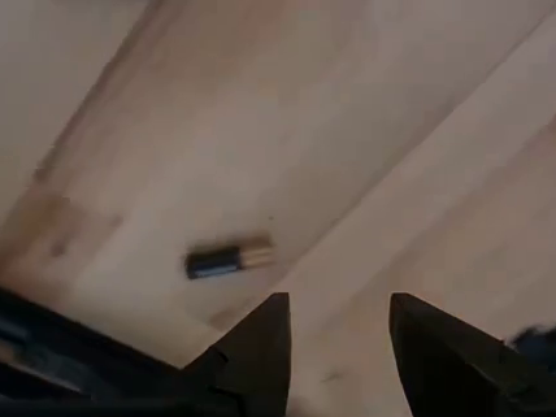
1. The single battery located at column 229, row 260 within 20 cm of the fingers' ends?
yep
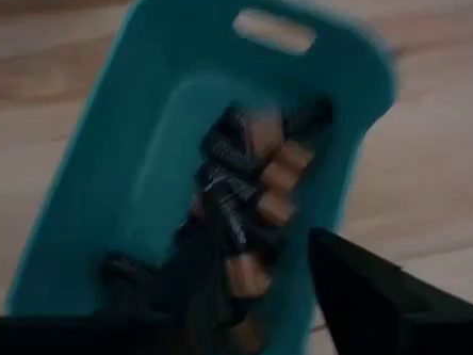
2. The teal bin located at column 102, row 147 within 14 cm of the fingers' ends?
yep
